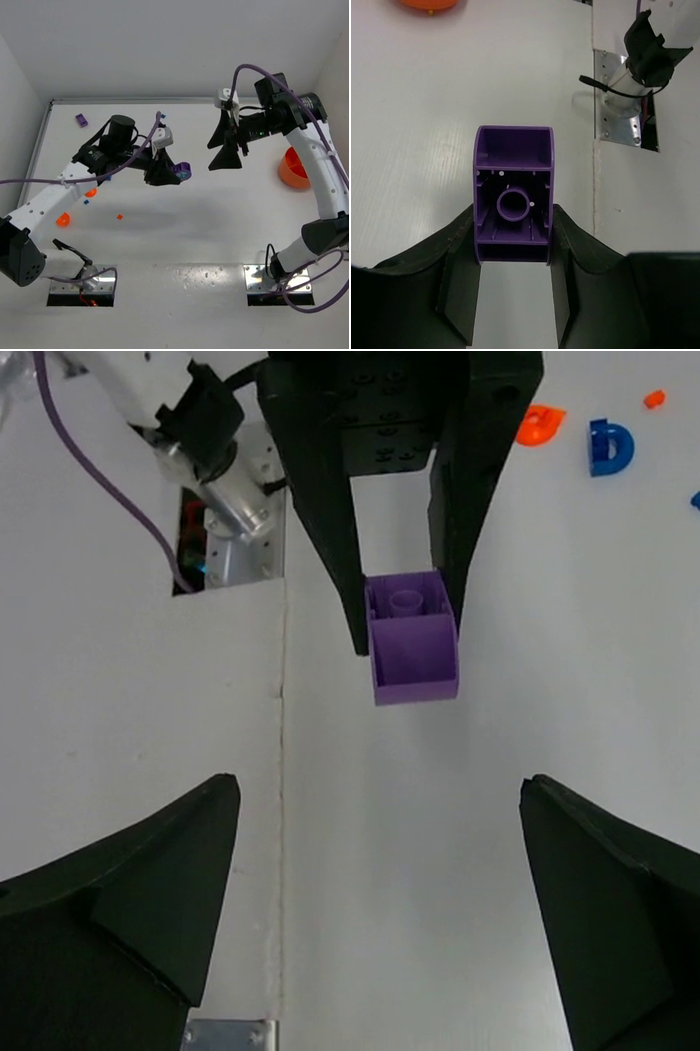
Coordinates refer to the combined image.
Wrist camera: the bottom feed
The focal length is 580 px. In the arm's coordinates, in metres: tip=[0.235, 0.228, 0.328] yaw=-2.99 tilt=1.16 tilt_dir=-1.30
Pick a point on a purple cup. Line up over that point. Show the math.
Purple cup: pixel (415, 650)
Where the gripper would land: (489, 850)
Error right in the image: about 0.000 m
Error up in the image: about 0.061 m
Image right, in the arm's axes = (cos(yaw), sin(yaw)) = (cos(-2.99), sin(-2.99)) = (-0.989, -0.151)
Image up, in the arm's axes = (-sin(yaw), cos(yaw)) = (0.151, -0.989)
Move = error right * image right + error up * image up = 0.000 * (-0.989, -0.151) + 0.061 * (0.151, -0.989) = (0.009, -0.060) m
Goal = tip + move = (0.235, 0.228) + (0.009, -0.060) = (0.244, 0.168) m
Length of the move = sqrt(0.009^2 + (-0.060)^2) = 0.061 m
Already lined up (within 0.02 m)? 0.061 >= 0.02, so no
